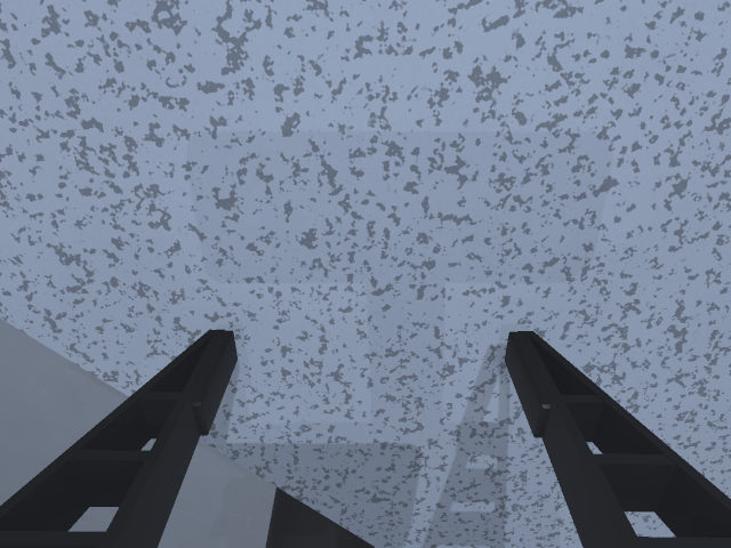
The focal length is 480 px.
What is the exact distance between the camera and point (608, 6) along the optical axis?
0.077 m

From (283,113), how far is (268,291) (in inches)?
1.39

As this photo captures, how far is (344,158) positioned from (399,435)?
0.223ft

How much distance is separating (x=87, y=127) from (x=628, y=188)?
0.098 m

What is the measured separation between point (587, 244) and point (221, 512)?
1.274 m

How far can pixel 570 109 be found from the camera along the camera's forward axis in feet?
0.274

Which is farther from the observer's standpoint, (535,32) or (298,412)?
(298,412)

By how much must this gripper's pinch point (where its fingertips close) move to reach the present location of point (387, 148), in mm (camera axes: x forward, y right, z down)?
(-11, 3, -37)

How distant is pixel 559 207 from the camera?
0.091 meters

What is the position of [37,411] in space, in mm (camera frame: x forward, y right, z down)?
(1015, -691, 290)

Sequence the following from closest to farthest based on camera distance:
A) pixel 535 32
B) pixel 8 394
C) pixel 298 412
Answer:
1. pixel 535 32
2. pixel 298 412
3. pixel 8 394

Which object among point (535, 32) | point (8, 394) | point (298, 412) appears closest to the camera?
point (535, 32)

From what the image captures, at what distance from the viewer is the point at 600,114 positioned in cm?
8.4

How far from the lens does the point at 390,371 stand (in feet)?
0.354

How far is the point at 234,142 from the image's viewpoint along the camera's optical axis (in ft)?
0.279

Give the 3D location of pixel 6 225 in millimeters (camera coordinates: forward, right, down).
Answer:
(91, -68, -9)

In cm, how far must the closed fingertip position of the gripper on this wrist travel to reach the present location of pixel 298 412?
2.9

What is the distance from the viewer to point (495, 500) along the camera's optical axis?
12.7 cm

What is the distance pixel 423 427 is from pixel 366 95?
0.076 m

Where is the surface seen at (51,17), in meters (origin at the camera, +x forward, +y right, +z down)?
(0.076, -0.050, -0.041)

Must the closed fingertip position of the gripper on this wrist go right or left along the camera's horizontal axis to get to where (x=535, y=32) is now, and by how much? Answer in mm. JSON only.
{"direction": "right", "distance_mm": 26}

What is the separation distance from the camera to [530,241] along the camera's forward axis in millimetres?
94

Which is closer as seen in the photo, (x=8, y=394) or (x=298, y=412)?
(x=298, y=412)

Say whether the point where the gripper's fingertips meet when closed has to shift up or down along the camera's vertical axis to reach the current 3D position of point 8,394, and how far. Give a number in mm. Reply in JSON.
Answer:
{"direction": "down", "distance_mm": 234}

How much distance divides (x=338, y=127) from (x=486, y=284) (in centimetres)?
4.3

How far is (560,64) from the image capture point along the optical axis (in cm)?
8.0
